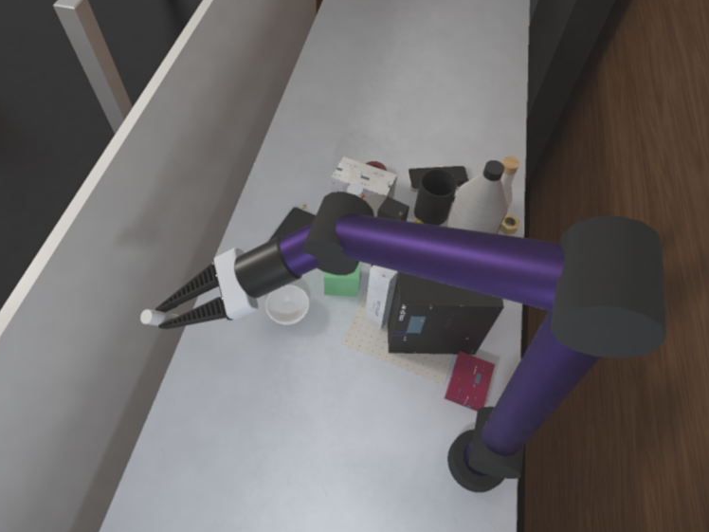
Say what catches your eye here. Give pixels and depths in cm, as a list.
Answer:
- cylinder [155,317]: 69.4 cm
- nut [511,221]: 111.5 cm
- box [469,381]: 89.6 cm
- bowl [287,304]: 99.0 cm

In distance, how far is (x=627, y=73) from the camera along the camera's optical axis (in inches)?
55.74

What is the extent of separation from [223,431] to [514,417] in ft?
1.67

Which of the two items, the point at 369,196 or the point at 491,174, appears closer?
the point at 491,174

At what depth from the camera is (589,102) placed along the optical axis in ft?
5.59

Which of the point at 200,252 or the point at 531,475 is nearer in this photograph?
the point at 200,252

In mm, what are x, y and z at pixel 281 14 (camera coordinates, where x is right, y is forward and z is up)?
(-222, 1554, 770)

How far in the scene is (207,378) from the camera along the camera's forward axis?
2.984 ft

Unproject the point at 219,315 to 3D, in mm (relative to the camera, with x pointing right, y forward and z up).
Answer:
(-178, 668, -65)

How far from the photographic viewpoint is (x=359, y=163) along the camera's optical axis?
1104 millimetres

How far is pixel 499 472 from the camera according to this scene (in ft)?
2.34

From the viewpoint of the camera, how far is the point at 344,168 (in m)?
1.09

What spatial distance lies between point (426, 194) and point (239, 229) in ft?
1.32

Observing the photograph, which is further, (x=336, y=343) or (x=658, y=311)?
(x=336, y=343)

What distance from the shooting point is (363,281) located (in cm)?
103.0

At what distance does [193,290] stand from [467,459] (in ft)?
1.61

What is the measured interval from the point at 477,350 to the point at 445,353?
0.188 feet

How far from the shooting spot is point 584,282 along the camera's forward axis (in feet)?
1.14
